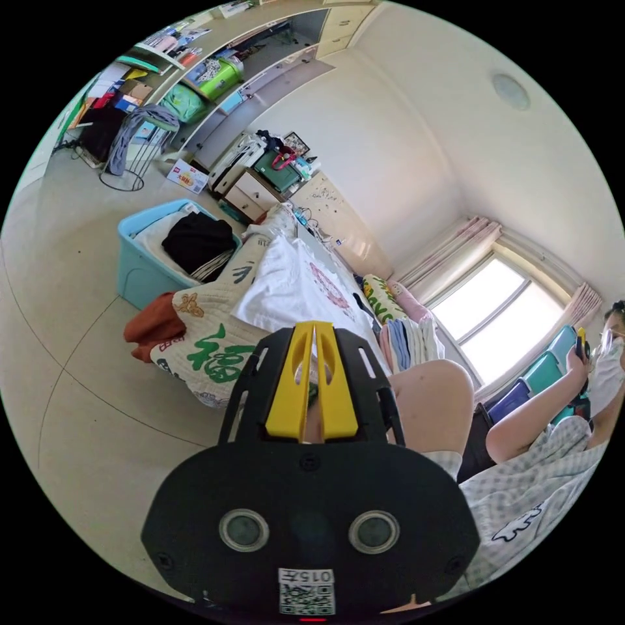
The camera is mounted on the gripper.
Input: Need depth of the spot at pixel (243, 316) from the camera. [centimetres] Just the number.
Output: 31
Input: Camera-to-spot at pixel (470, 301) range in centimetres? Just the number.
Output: 225
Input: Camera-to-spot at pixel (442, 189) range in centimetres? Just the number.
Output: 236
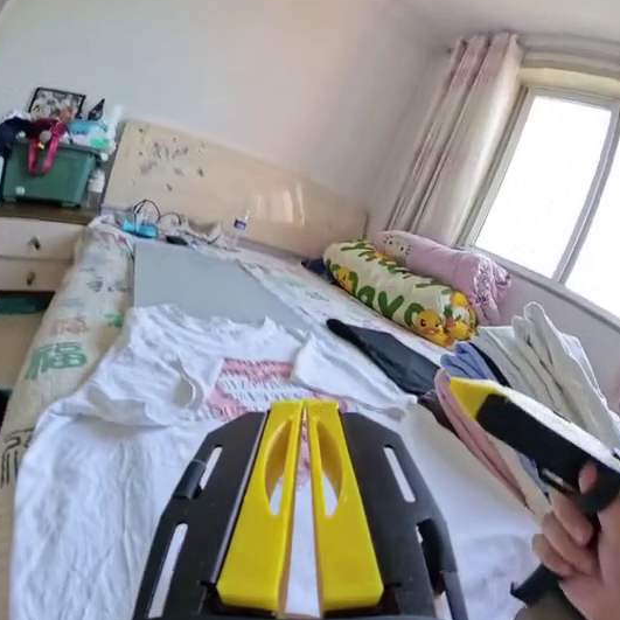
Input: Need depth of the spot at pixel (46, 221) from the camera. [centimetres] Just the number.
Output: 145
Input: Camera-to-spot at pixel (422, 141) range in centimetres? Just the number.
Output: 274
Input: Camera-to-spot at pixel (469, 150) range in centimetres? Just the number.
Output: 238
